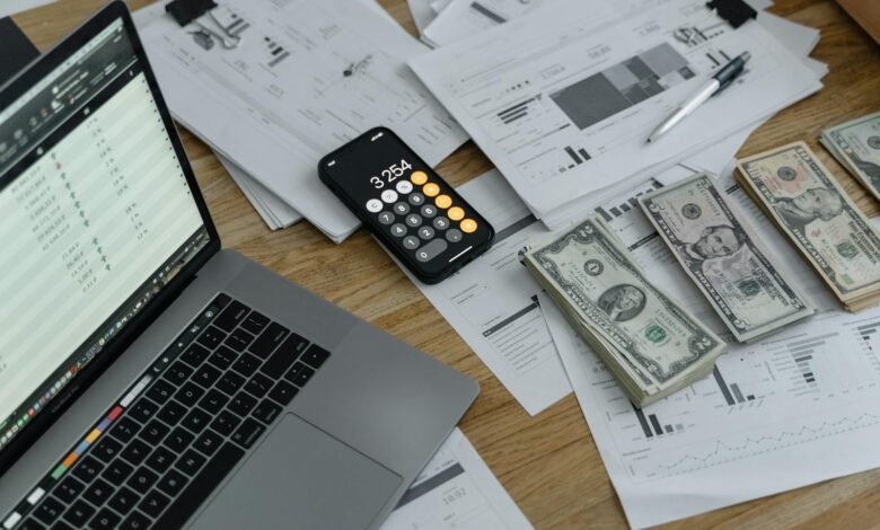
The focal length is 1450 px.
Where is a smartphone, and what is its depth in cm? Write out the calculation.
Pixel: (406, 204)
Endpoints: (341, 148), (472, 258)
Apparent size = √((472 − 341)² + (258 − 148)²) = 171 px
Actual size ≈ 13.9 cm
Distance = focal length × actual size ÷ apparent size = 1450 × 13.9 ÷ 171 = 117.9 cm
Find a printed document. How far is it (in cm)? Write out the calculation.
Pixel: (503, 300)
Endpoints: (476, 178), (533, 415)
Apparent size = √((533 − 476)² + (415 − 178)²) = 244 px
Actual size ≈ 19.3 cm
Distance = focal length × actual size ÷ apparent size = 1450 × 19.3 ÷ 244 = 114.7 cm
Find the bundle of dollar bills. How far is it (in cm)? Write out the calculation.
Pixel: (622, 312)
Endpoints: (550, 238), (692, 382)
Apparent size = √((692 − 550)² + (382 − 238)²) = 202 px
Actual size ≈ 15.7 cm
Distance = focal length × actual size ÷ apparent size = 1450 × 15.7 ÷ 202 = 112.7 cm
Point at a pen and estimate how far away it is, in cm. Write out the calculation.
Pixel: (703, 94)
Endpoints: (648, 141), (750, 54)
Apparent size = √((750 − 648)² + (141 − 54)²) = 134 px
Actual size ≈ 11.6 cm
Distance = focal length × actual size ÷ apparent size = 1450 × 11.6 ÷ 134 = 125.5 cm
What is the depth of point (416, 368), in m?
1.109
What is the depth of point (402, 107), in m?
1.253
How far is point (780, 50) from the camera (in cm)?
128.3
